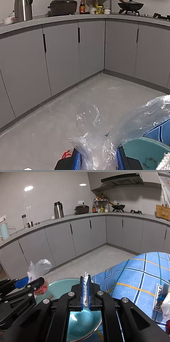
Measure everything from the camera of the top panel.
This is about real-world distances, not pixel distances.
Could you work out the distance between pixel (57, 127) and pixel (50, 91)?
Approximately 36.7 centimeters.
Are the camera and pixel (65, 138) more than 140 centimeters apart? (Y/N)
N.
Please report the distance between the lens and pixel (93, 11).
Approximately 177.1 centimeters.
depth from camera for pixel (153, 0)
Approximately 161.4 centimeters.
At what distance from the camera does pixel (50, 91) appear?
Approximately 133.1 centimeters.
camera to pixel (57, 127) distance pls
Approximately 110.2 centimeters.
